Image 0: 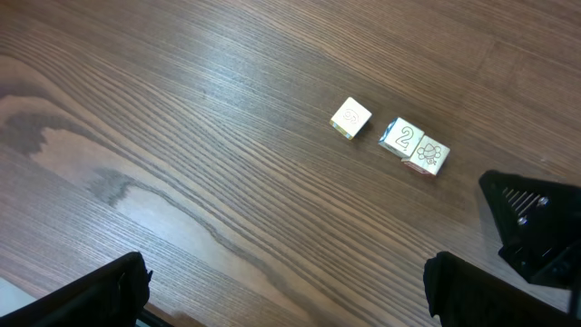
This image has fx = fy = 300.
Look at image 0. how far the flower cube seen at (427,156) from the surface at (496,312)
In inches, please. 9.5 inches
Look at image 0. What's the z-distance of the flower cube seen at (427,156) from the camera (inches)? 11.4 inches
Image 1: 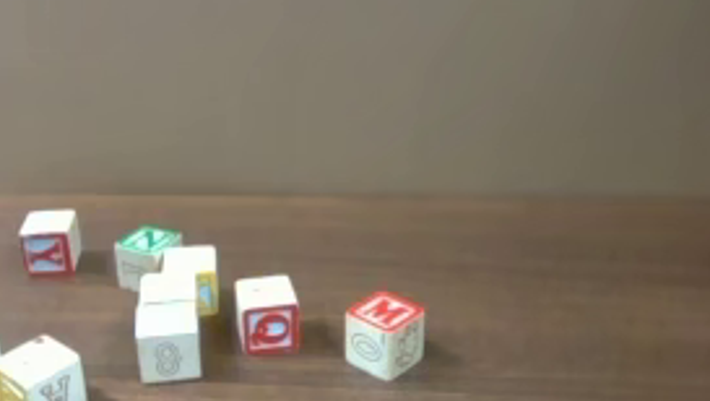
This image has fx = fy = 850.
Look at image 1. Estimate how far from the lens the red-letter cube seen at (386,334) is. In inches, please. 16.3 inches
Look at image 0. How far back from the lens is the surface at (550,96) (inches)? 12.3 inches
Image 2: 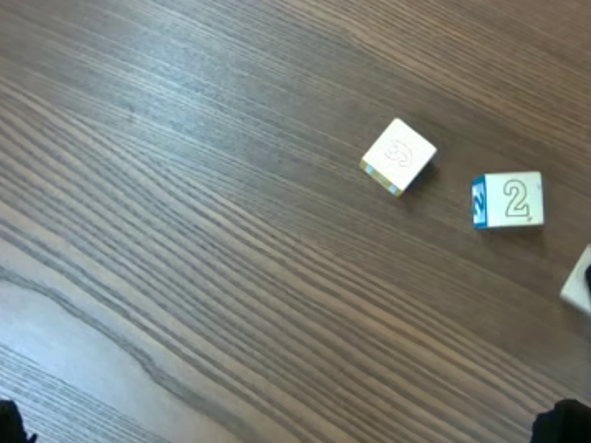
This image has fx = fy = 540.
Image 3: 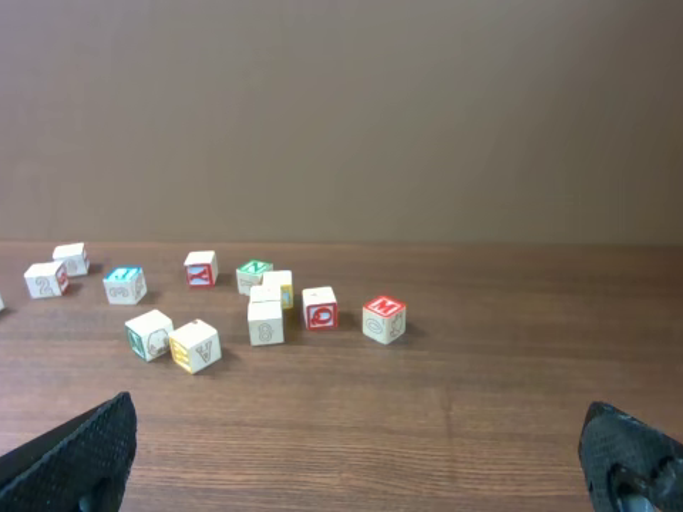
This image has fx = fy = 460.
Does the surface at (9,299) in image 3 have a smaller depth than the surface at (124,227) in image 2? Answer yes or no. no
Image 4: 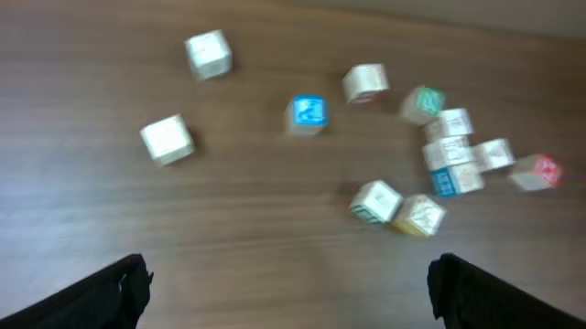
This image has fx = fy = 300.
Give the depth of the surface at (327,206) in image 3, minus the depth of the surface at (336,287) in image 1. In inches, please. 4.3 inches
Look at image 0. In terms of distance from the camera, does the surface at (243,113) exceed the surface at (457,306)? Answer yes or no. yes
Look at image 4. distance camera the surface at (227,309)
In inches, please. 10.1 inches
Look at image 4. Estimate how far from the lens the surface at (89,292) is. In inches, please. 2.7 inches
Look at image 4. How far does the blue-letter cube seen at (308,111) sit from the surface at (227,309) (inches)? 7.6 inches
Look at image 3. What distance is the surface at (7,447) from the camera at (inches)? 12.9 inches
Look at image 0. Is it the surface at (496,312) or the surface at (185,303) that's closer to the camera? the surface at (496,312)
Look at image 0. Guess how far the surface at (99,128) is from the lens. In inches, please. 13.7 inches
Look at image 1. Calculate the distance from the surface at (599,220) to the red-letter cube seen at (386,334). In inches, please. 9.6 inches
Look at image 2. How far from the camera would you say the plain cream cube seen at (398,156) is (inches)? 11.8 inches
